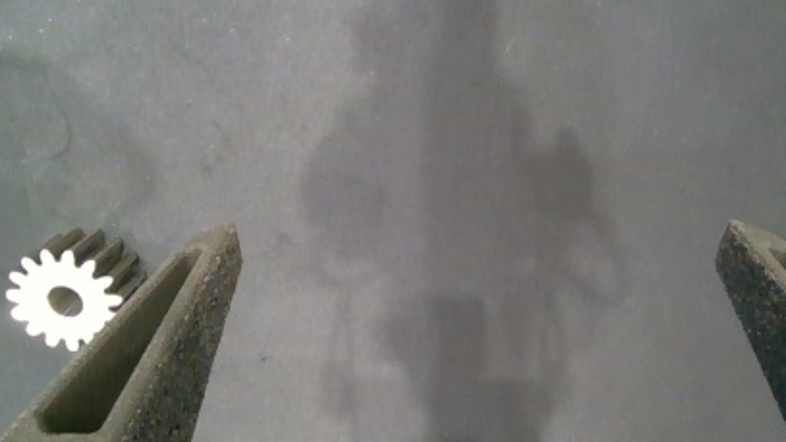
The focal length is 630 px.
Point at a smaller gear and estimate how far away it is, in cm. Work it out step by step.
Position in the image: (80, 276)
Opposite edges: (26, 328), (115, 239)
Span in pixels = √((115 - 26)² + (328 - 239)²) = 126 px
Physical span ≈ 5.5 cm
Depth = focal length · physical span / span in pixels = 630 · 5.5 / 126 = 27.5 cm
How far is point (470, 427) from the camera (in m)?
0.35
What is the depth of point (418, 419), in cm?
34.5
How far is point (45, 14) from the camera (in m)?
0.26
